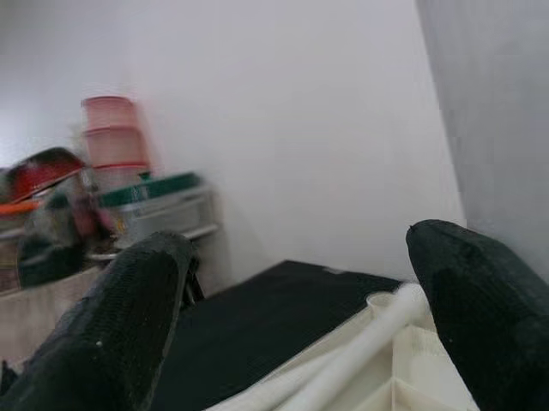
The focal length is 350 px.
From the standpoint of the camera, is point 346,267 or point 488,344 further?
point 346,267

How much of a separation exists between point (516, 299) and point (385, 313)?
1.601 feet

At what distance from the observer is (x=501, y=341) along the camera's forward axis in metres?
0.06

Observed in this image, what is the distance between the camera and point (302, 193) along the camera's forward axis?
89.4 cm

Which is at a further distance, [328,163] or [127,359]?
[328,163]

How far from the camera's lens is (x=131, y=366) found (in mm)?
63

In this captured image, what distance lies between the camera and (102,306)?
63 millimetres

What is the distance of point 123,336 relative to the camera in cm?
6.2

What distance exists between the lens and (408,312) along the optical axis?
0.52m

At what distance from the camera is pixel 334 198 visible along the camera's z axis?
0.84 metres

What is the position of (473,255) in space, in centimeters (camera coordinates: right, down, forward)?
(4.1, 1.0, 7.3)

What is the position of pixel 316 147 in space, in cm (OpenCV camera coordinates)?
(9.1, -14.0, 84.1)

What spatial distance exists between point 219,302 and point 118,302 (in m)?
0.78

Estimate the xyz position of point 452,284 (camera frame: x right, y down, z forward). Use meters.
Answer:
(0.038, 0.017, 0.076)

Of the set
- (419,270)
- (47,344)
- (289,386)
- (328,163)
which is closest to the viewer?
(47,344)

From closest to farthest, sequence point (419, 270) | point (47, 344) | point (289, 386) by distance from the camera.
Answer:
point (47, 344), point (419, 270), point (289, 386)

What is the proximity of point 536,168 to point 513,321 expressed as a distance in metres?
0.04

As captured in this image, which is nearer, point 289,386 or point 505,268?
point 505,268

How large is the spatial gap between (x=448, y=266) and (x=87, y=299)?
0.07 m

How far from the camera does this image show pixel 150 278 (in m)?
0.07

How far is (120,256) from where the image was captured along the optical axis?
7.7cm

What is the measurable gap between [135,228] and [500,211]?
3.410 feet

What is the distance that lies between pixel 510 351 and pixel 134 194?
3.507 feet
